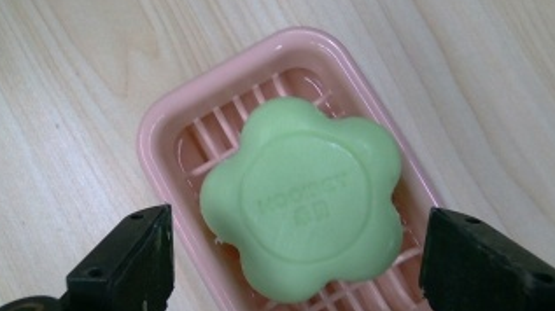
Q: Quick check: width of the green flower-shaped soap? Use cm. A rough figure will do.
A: My estimate is 6 cm.
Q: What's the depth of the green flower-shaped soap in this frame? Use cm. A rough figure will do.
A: Roughly 11 cm.
